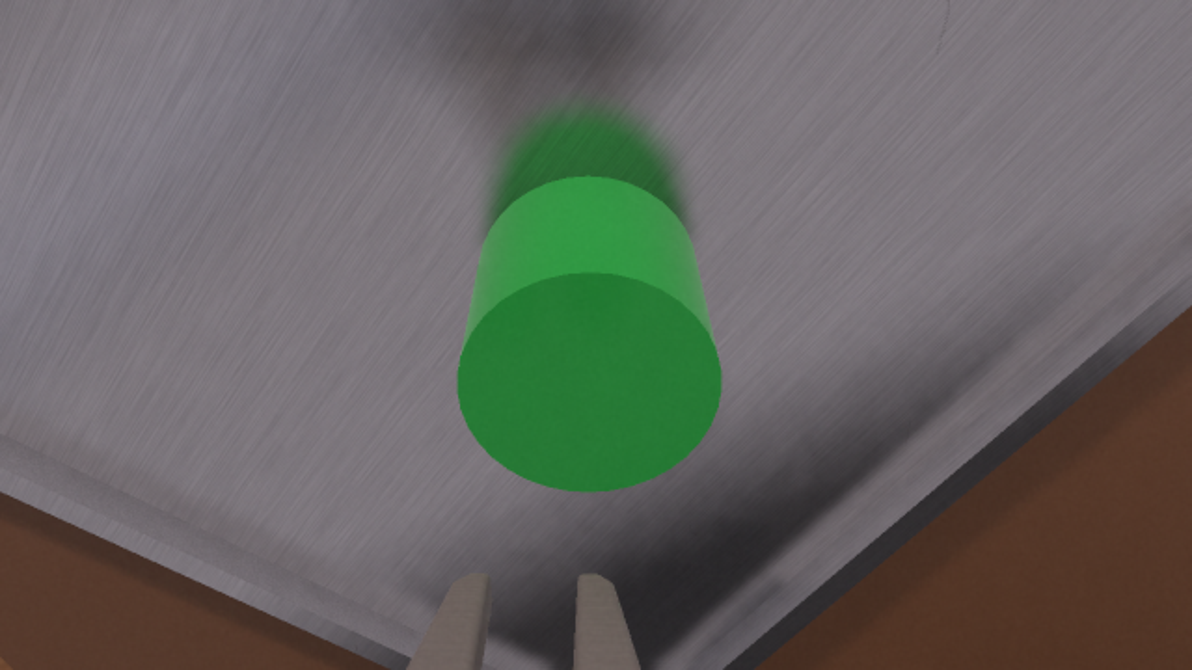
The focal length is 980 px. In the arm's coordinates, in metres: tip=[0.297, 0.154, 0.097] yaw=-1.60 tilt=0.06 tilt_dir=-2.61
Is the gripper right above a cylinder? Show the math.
Cylinder: pixel (589, 339)
Spot straight below the gripper: (543, 426)
Error right in the picture ≈ 0.008 m
Error up in the picture ≈ 0.015 m
Picture right, in the arm's axes = (cos(yaw), sin(yaw)) = (cos(-1.60), sin(-1.60)) = (-0.029, -1.000)
Picture up, in the arm's axes = (-sin(yaw), cos(yaw)) = (1.000, -0.029)
Move = error right * picture right + error up * picture up = 0.008 * (-0.029, -1.000) + 0.015 * (1.000, -0.029) = (0.015, -0.008) m
Goal = tip + move = (0.297, 0.154) + (0.015, -0.008) = (0.312, 0.146) m
Distance to move = sqrt(0.015^2 + (-0.008)^2) = 0.017 m
Lined up (within 0.02 m)? 0.017 < 0.02, so yes
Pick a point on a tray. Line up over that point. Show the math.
Tray: pixel (362, 188)
Spot straight below the gripper: (543, 426)
Error right in the picture ≈ -0.030 m
Error up in the picture ≈ 0.024 m
Picture right, in the arm's axes = (cos(yaw), sin(yaw)) = (cos(-1.60), sin(-1.60)) = (-0.029, -1.000)
Picture up, in the arm's axes = (-sin(yaw), cos(yaw)) = (1.000, -0.029)
Move = error right * picture right + error up * picture up = -0.030 * (-0.029, -1.000) + 0.024 * (1.000, -0.029) = (0.025, 0.029) m
Goal = tip + move = (0.297, 0.154) + (0.025, 0.029) = (0.322, 0.183) m
Distance to move = sqrt(0.025^2 + 0.029^2) = 0.038 m
Lined up already (within 0.02 m)? 0.038 >= 0.02, so no
